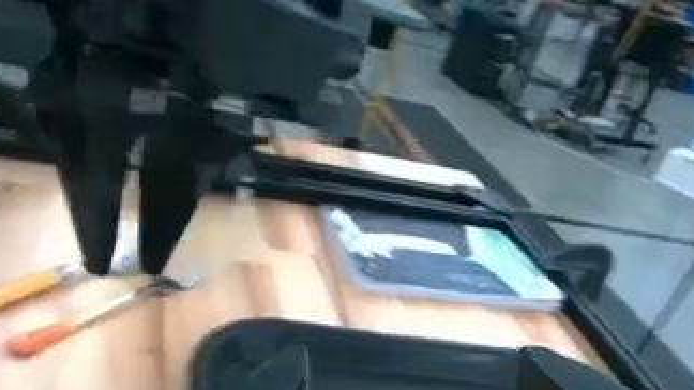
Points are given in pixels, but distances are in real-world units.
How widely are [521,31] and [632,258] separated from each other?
2.21 metres

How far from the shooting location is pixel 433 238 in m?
0.73

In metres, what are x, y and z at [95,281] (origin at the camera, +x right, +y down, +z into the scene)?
(-0.187, 0.065, 0.515)

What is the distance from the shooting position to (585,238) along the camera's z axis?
10.375 ft

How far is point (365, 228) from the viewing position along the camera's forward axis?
709 millimetres

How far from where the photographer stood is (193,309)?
0.52 meters

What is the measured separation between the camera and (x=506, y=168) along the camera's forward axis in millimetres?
3745

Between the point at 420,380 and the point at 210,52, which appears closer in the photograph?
the point at 210,52

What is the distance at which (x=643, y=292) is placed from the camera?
9.363 feet

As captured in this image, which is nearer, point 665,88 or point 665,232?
point 665,232

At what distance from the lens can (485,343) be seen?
59.2 cm

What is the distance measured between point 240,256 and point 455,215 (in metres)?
0.29

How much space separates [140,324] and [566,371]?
436mm

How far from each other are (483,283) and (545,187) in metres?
3.11

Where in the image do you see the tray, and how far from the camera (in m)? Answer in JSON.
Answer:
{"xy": [384, 388], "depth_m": 0.499}

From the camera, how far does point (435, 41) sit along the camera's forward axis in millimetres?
5829

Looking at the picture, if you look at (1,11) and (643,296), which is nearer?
(1,11)

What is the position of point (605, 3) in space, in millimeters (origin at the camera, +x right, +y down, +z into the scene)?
(1694, -1248, 4624)
